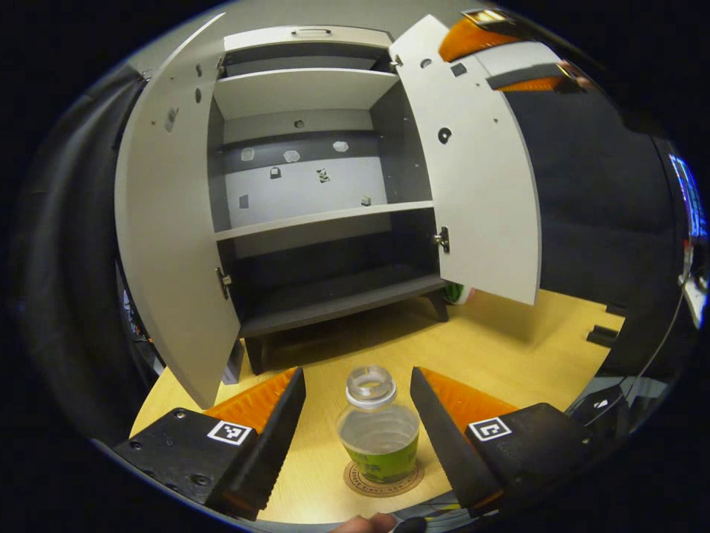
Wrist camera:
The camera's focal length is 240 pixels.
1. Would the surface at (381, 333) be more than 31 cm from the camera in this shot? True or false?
true
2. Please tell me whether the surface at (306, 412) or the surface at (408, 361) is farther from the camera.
surface at (408, 361)
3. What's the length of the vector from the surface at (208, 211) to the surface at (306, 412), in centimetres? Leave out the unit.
44.2
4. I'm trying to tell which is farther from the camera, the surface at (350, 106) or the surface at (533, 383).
surface at (350, 106)
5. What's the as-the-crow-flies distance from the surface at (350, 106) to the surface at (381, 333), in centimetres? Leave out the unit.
81.1
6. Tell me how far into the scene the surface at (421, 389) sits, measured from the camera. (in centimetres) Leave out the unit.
12.1
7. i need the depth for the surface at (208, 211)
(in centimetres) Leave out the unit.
36.0
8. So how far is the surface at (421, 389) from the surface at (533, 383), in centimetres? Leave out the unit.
34.8
